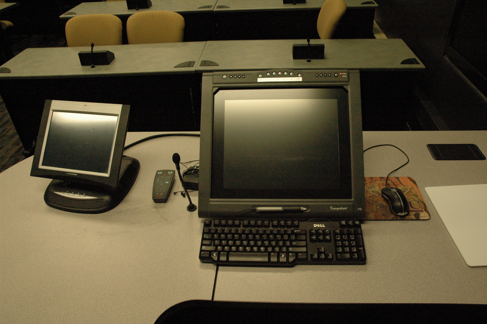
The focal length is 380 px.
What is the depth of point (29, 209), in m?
1.232
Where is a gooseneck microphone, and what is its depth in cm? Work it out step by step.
Pixel: (177, 163)
Endpoints: (174, 153), (192, 211)
Apparent size = sqrt((192 - 174)**2 + (211 - 153)**2) = 61 px
Physical size ~ 17.4 cm
Distance = focal length * physical size / apparent size = 380 * 17.4 / 61 = 108.4 cm
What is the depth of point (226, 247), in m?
1.040
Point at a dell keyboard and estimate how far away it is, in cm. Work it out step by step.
Pixel: (281, 243)
Endpoints: (201, 241), (363, 243)
Apparent size = sqrt((363 - 201)**2 + (243 - 241)**2) = 162 px
Physical size ~ 44.3 cm
Distance = focal length * physical size / apparent size = 380 * 44.3 / 162 = 103.9 cm
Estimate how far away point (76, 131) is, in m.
1.231
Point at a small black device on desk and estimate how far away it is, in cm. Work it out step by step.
Pixel: (455, 152)
Endpoints: (428, 149), (483, 154)
Apparent size = sqrt((483 - 428)**2 + (154 - 149)**2) = 55 px
Physical size ~ 19.6 cm
Distance = focal length * physical size / apparent size = 380 * 19.6 / 55 = 135.4 cm
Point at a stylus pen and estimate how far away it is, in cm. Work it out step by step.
Pixel: (280, 209)
Endpoints: (255, 209), (307, 209)
Apparent size = 307 - 255 = 52 px
Physical size ~ 14.9 cm
Distance = focal length * physical size / apparent size = 380 * 14.9 / 52 = 108.9 cm
